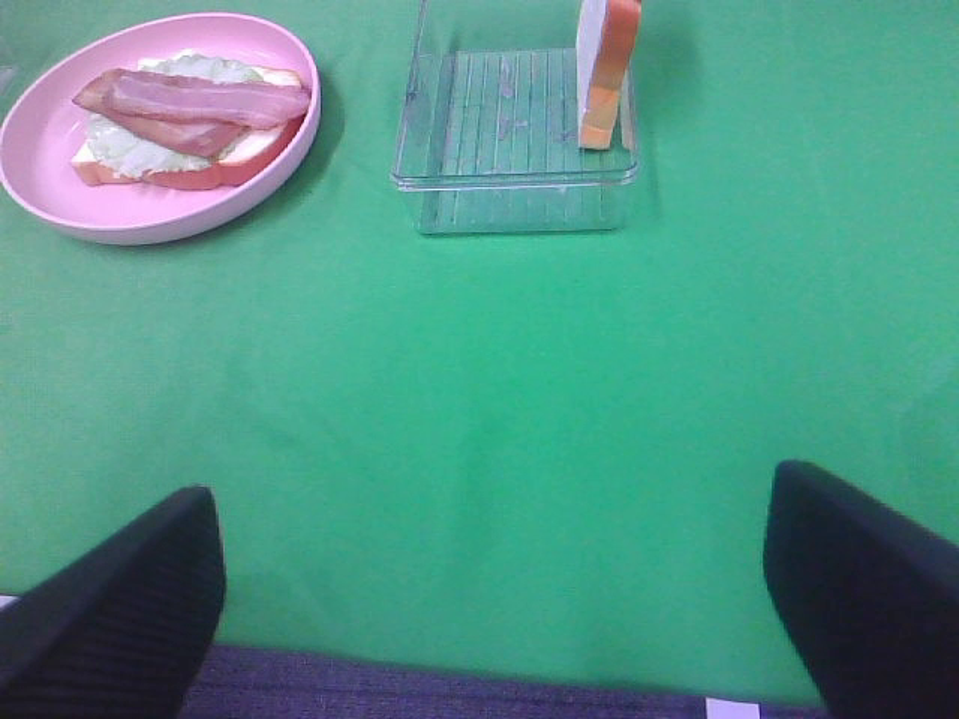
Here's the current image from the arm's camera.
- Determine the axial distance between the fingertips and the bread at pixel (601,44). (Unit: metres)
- 0.323 m or so.
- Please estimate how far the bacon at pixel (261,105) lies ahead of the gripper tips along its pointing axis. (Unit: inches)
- The bacon at pixel (261,105): 15.3 in.
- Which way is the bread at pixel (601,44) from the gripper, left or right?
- That's right.
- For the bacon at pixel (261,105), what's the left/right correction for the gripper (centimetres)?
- Looks like 12.7 cm left.
